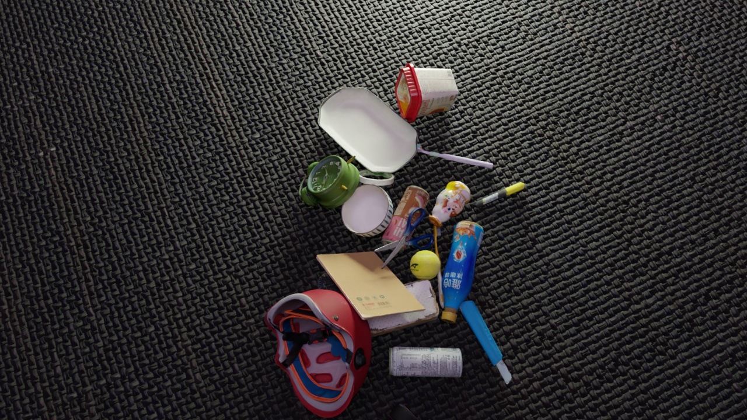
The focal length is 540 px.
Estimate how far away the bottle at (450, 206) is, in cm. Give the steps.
Edge pixels: (465, 184), (433, 223)
True span: about 11.5 cm
Span in the image = sqrt((465 - 433)^2 + (223 - 184)^2) = 50 px
Distance = focal length * true span / span in the image = 540 * 11.5 / 50 = 124.2 cm
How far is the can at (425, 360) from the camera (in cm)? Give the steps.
Edge pixels: (389, 361), (462, 363)
True span: about 14.9 cm
Span in the image = sqrt((462 - 389)^2 + (363 - 361)^2) = 73 px
Distance = focal length * true span / span in the image = 540 * 14.9 / 73 = 110.2 cm
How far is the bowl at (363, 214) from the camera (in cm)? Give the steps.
Edge pixels: (341, 210), (393, 210)
True span: about 11.7 cm
Span in the image = 393 - 341 = 52 px
Distance = focal length * true span / span in the image = 540 * 11.7 / 52 = 121.5 cm
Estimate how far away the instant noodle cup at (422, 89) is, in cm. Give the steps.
Edge pixels: (394, 93), (458, 93)
True span: about 15.4 cm
Span in the image = 458 - 394 = 64 px
Distance = focal length * true span / span in the image = 540 * 15.4 / 64 = 129.9 cm
